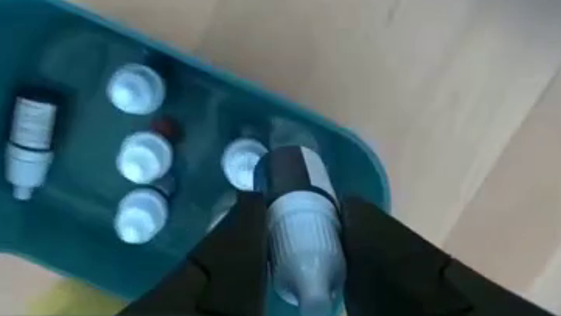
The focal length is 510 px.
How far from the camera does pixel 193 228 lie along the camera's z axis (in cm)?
22.7

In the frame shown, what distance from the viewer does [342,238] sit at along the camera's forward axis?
99mm

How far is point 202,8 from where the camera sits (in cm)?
20.6

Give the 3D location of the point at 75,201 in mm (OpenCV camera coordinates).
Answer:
(-92, 19, 223)

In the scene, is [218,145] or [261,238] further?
[218,145]

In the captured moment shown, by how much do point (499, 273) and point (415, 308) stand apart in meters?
0.198

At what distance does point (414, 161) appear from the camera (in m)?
0.226

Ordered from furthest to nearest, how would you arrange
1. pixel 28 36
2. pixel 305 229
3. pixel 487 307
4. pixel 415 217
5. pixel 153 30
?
1. pixel 415 217
2. pixel 153 30
3. pixel 28 36
4. pixel 305 229
5. pixel 487 307

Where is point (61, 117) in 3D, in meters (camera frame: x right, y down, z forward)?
(-0.094, -0.017, 0.213)

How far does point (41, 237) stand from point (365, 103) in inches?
5.75

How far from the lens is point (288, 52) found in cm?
21.2

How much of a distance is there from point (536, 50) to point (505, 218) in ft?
0.248

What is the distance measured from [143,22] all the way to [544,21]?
16.7cm

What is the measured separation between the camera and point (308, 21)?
20.9 centimetres

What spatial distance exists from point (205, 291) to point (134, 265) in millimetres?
158

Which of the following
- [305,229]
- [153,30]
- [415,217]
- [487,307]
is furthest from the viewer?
[415,217]

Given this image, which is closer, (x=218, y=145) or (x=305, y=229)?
(x=305, y=229)

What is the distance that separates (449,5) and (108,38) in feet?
0.467

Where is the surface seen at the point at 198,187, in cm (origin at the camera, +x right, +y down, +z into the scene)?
(-3.7, 1.3, 22.3)

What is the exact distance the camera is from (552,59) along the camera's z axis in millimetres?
215

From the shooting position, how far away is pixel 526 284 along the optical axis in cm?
24.5

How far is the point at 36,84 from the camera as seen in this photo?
0.205 metres

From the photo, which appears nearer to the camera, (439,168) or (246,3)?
(246,3)
